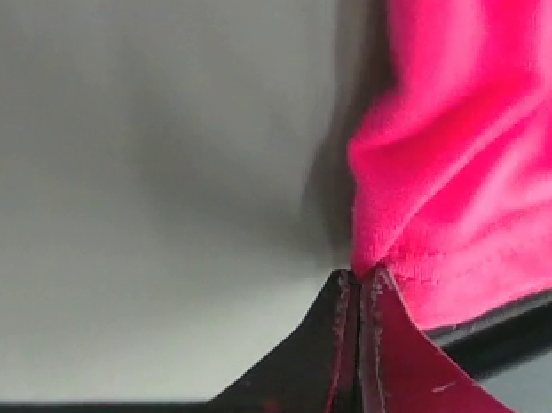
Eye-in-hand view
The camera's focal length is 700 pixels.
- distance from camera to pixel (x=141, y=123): 12 cm
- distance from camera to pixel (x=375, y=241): 14 cm
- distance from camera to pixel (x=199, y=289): 15 cm
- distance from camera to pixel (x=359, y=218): 14 cm
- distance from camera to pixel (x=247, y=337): 16 cm
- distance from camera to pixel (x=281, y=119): 13 cm
